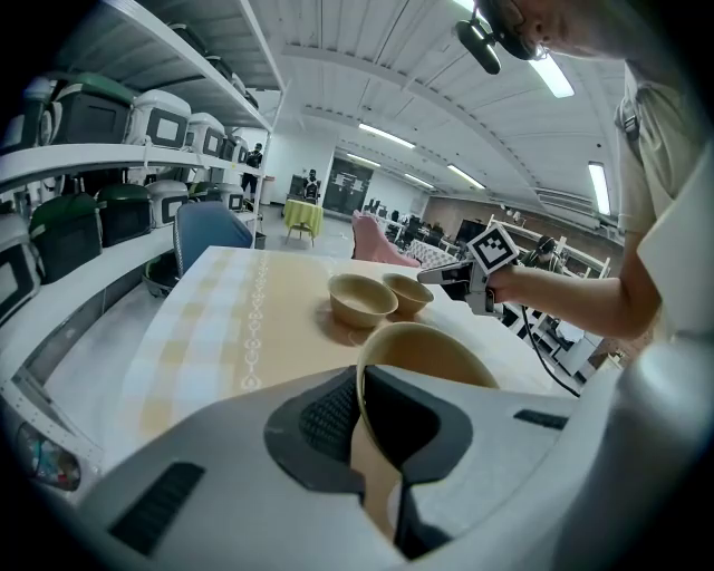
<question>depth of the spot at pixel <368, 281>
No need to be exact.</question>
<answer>0.32 metres</answer>
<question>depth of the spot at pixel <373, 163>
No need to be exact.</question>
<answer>4.67 metres</answer>
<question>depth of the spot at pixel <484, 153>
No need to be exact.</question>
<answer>2.38 metres</answer>
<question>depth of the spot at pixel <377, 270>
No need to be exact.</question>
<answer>0.52 metres</answer>
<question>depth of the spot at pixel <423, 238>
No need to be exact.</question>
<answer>5.09 metres</answer>
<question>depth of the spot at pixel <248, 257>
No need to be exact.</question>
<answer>0.35 metres</answer>
